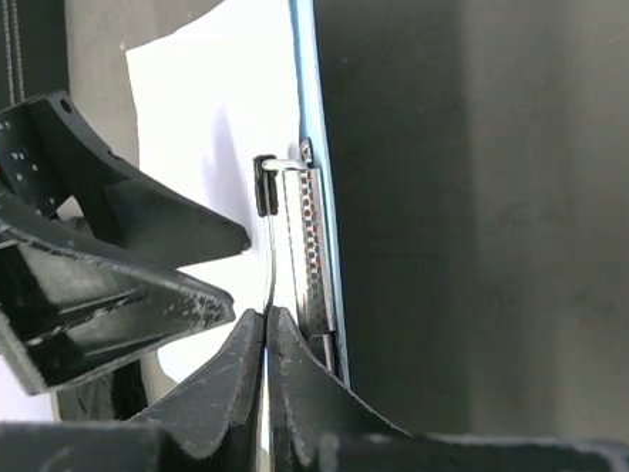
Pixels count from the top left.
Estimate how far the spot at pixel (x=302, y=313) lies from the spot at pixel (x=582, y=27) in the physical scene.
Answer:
About 4.0 inches, straight-line.
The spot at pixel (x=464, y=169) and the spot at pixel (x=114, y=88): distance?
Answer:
Close to 13.2 inches.
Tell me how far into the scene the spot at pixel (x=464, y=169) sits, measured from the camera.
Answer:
Somewhere near 7.0 inches.
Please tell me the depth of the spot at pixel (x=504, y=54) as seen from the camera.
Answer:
About 6.4 inches from the camera.
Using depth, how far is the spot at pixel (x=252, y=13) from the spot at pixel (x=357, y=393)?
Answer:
6.9 inches
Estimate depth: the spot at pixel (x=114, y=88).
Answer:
Roughly 16.9 inches from the viewpoint.
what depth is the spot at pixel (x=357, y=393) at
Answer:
It's about 9.1 inches away.
